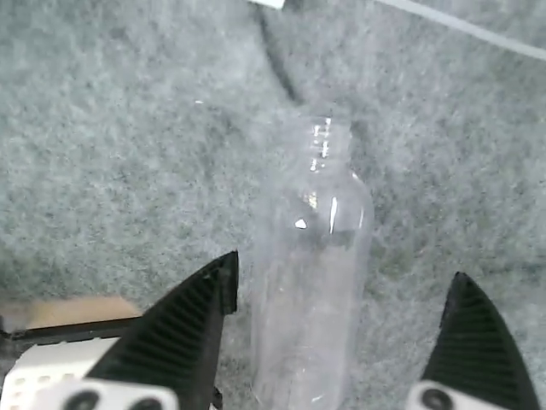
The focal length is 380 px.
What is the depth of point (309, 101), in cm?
14.4
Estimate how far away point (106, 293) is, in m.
0.17
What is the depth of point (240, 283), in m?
0.17
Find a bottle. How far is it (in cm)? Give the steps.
Position in the image: (319, 237)
Opposite edges: (252, 258), (366, 272)
Span in the image = √((366 − 252)² + (272 − 258)²) = 115 px
Actual span ≈ 5.0 cm
Distance = focal length × actual span ÷ span in the image = 380 × 5.0 ÷ 115 = 16.5 cm
